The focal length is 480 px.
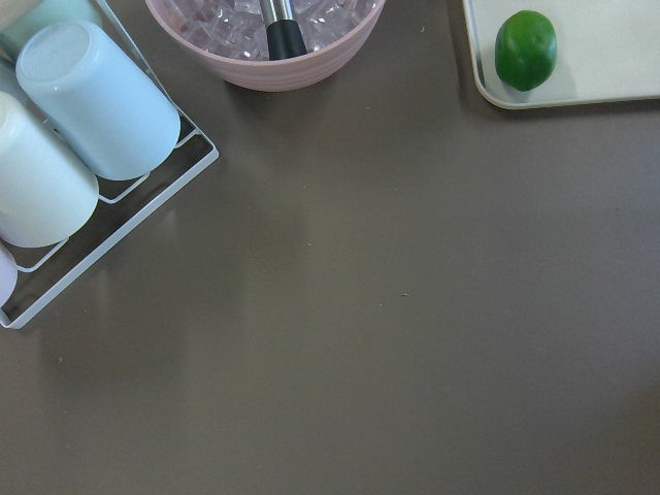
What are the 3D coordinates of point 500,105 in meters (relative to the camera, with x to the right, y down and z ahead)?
(0.152, -0.129, 0.428)

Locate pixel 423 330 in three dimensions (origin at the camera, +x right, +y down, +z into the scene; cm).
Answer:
(7.6, 6.6, 39.2)

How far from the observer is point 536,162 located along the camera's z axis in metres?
0.42

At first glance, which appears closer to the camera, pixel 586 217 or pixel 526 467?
pixel 526 467

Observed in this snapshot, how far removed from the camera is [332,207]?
419 millimetres

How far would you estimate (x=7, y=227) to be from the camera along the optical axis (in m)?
0.31

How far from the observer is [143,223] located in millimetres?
421

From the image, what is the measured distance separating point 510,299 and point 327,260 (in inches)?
6.11

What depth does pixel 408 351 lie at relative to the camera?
389 mm

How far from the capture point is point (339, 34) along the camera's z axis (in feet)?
1.25

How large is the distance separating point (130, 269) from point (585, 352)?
0.38m

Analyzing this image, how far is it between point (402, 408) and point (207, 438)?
155 mm

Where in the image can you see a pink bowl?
(263, 42)

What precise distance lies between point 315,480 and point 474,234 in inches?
9.32

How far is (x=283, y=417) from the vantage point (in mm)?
380

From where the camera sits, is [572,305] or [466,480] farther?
[572,305]

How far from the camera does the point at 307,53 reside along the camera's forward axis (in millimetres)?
379
